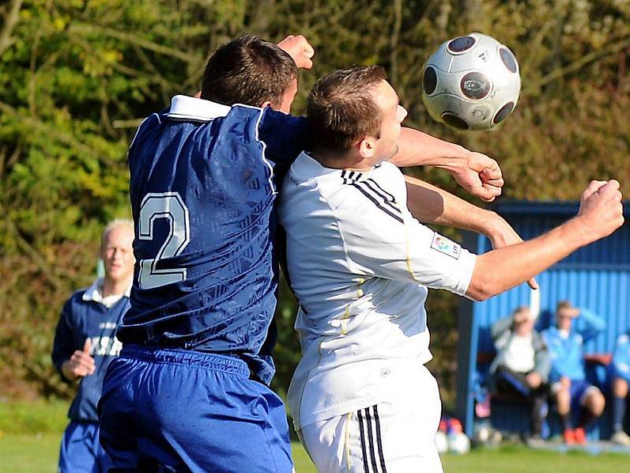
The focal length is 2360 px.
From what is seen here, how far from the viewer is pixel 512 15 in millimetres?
32062

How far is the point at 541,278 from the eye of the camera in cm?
2453

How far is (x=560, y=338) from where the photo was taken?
23.7 meters

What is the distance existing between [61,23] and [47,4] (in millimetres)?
353

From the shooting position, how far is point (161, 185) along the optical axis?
23.3ft

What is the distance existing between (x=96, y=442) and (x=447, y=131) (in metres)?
18.9

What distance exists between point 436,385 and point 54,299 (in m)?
23.3

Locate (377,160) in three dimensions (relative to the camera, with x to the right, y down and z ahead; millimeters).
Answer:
(197, -238, 7434)

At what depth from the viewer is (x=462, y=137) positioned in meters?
30.5

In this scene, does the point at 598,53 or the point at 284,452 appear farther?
the point at 598,53

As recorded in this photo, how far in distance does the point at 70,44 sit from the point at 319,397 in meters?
24.7

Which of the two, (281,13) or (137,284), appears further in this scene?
(281,13)

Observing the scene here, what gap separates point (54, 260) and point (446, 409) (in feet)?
21.0

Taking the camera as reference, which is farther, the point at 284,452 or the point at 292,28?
the point at 292,28

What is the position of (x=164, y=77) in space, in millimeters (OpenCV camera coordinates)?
(-2082, -2208, 32750)

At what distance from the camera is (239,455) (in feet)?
22.4

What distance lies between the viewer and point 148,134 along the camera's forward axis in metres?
7.40

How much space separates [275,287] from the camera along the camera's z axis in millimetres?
7320

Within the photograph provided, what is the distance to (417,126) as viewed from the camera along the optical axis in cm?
3134

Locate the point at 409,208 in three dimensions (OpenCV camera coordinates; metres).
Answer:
(0.32, -0.10, 8.03)

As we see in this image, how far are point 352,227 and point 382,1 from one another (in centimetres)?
2527
